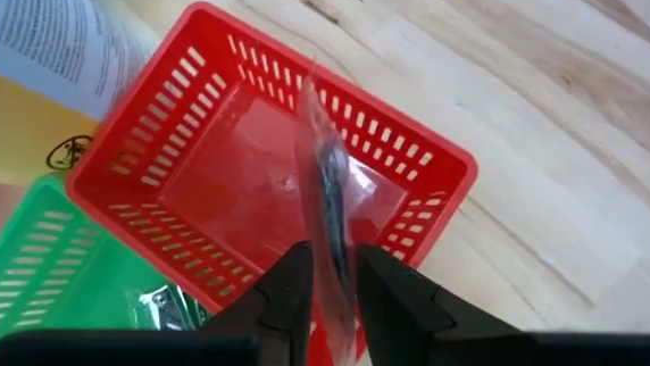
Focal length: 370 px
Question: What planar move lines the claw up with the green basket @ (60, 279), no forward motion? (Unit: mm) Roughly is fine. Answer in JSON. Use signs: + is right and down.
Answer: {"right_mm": -151, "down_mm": 68}

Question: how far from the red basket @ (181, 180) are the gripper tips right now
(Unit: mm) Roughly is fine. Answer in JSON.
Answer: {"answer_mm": 143}

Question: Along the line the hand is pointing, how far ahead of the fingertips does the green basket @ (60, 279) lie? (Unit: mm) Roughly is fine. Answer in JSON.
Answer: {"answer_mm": 87}

